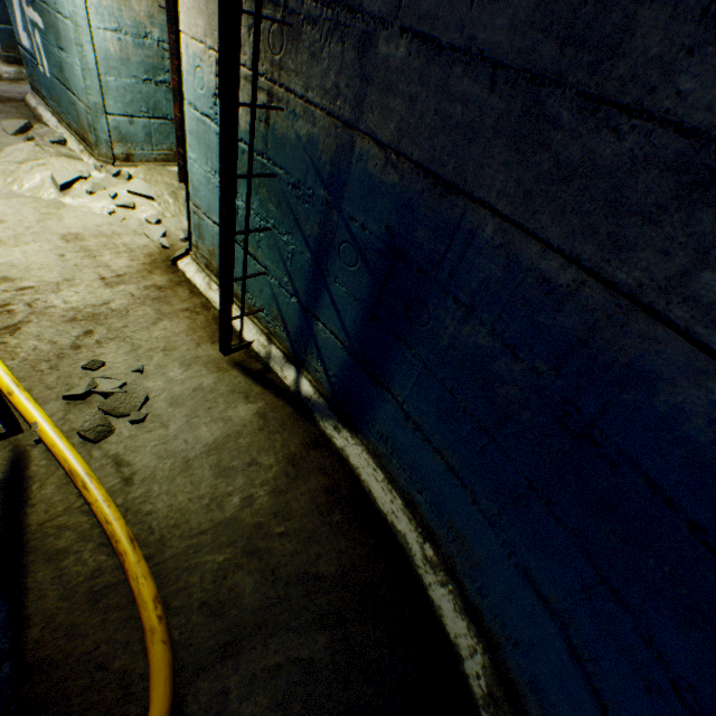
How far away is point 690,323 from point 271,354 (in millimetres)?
2200

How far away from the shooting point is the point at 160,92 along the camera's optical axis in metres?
3.67

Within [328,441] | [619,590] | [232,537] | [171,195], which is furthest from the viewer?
[171,195]

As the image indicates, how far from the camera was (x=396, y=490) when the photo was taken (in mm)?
1965

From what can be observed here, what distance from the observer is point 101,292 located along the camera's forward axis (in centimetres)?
265

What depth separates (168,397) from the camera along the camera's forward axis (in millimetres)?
2180

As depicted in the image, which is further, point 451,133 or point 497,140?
point 451,133

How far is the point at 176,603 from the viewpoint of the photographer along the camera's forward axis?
150cm

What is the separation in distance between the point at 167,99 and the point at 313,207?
3.27m

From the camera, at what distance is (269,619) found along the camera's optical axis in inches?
60.9

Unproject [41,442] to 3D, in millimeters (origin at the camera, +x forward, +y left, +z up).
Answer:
(1812, 1599, -427)

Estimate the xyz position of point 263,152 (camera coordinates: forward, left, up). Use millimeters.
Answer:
(1916, 506, 1099)

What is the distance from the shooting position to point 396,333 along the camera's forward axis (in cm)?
167

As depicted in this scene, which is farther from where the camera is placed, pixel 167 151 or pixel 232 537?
pixel 167 151

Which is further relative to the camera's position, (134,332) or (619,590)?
(134,332)

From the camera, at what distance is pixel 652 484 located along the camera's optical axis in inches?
37.0

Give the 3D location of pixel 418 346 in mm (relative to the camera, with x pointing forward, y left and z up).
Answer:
(1585, -270, 52)

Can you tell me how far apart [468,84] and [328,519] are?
195cm

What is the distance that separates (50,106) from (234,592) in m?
5.84

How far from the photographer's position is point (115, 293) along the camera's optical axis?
2684 mm

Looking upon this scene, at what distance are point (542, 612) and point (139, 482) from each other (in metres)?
1.86

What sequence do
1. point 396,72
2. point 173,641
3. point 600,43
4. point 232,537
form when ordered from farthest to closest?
point 232,537 → point 173,641 → point 396,72 → point 600,43

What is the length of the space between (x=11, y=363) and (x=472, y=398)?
8.36ft
